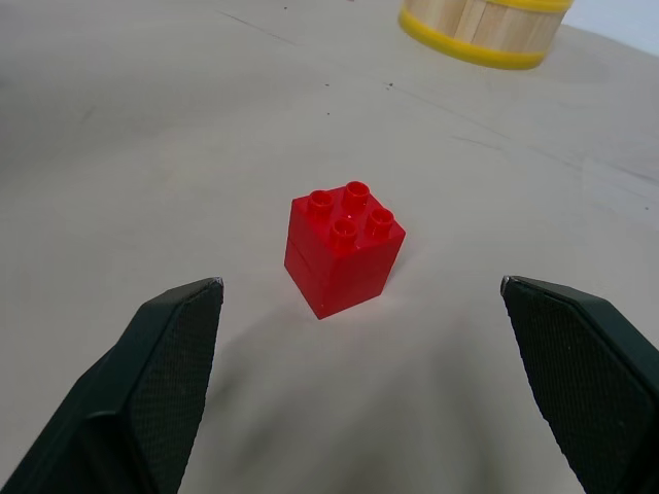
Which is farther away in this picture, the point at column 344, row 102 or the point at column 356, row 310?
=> The point at column 344, row 102
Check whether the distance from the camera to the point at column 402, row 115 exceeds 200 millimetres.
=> Yes
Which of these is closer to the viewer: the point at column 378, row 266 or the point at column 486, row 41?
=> The point at column 378, row 266
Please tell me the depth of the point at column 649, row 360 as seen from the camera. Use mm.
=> 62 millimetres
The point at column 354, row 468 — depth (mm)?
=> 109 millimetres
